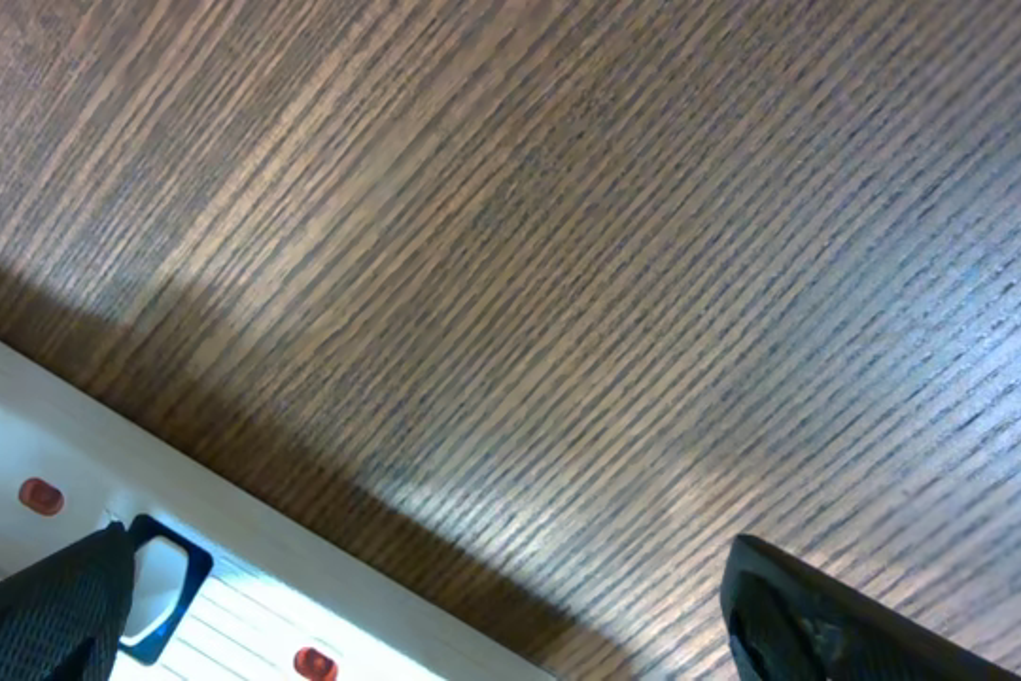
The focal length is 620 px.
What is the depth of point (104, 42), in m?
0.110
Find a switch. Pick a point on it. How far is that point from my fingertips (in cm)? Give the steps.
Where the fingertips would meet: at (427, 563), depth ≈ 9.5 cm
Switch: at (159, 579), depth ≈ 10.2 cm
Forward = object depth − fingertip depth = 10.2 − 9.5 = 0.7 cm
Right of the fingertips ≈ -4.5 cm
Down from the fingertips ≈ 0.6 cm
Distance = √(forward² + right² + down²) = √(0.7² + (-4.5)² + 0.6²) = 4.6 cm
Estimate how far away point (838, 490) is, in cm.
10.5
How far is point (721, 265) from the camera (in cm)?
10.2
